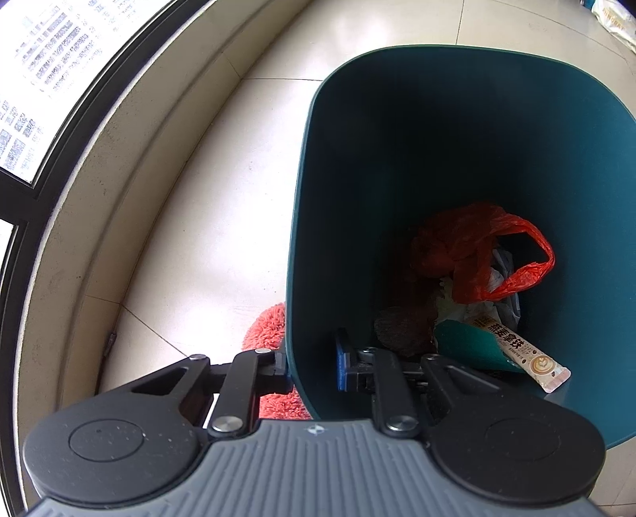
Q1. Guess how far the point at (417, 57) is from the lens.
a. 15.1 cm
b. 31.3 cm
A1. a

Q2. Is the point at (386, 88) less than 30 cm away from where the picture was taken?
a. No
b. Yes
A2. b

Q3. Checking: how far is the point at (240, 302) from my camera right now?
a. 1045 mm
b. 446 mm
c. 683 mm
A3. b

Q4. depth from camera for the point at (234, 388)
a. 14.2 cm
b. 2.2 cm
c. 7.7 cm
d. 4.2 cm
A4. c

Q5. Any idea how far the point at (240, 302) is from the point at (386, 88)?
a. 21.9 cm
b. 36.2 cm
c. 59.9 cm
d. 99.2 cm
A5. b

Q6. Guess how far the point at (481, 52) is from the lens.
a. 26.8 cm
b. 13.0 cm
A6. b

